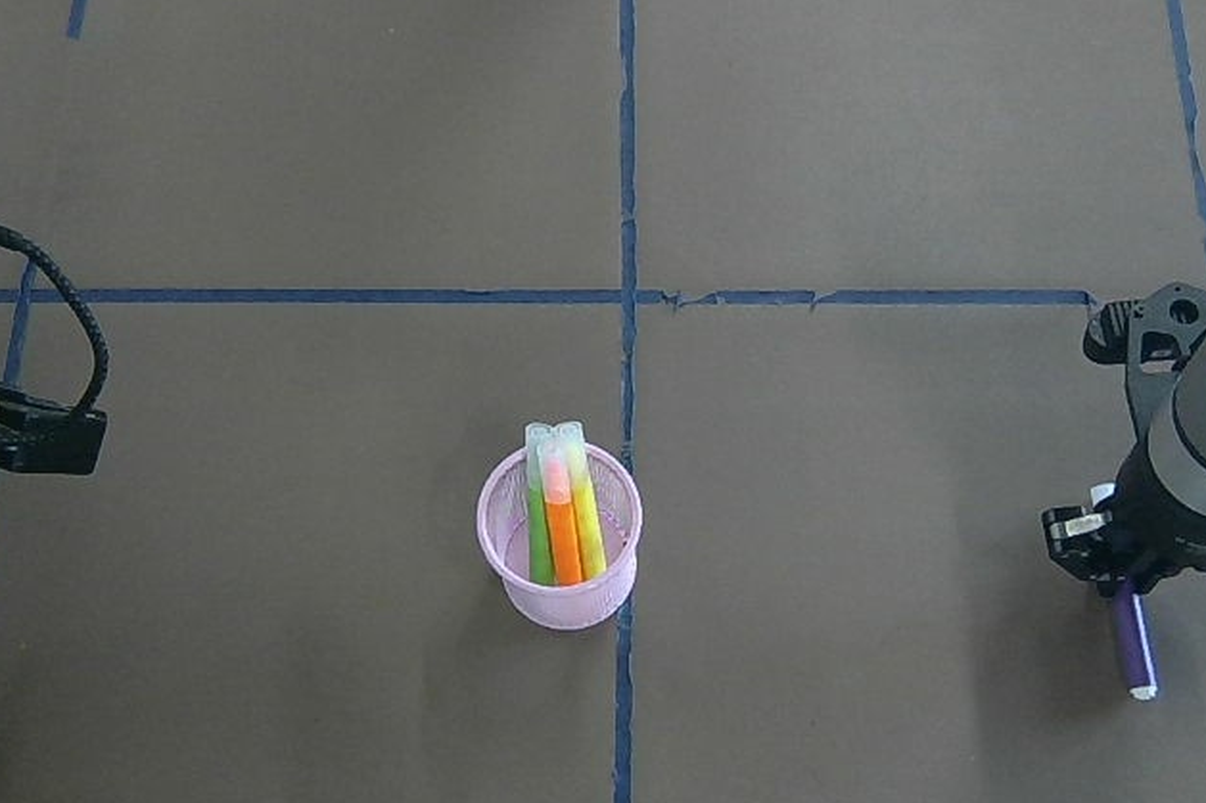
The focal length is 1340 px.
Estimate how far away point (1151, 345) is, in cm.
69.1
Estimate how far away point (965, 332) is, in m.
0.892
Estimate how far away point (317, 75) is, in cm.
95.6
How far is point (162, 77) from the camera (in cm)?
95.5
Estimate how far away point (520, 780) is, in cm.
78.5
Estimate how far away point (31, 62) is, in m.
0.959
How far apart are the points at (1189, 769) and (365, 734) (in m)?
0.488
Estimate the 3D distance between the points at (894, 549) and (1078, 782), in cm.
17.4
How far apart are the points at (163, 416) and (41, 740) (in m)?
0.211
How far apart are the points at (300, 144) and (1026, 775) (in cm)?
63.6
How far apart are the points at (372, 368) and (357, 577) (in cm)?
14.3
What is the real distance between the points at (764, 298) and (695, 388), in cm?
8.0
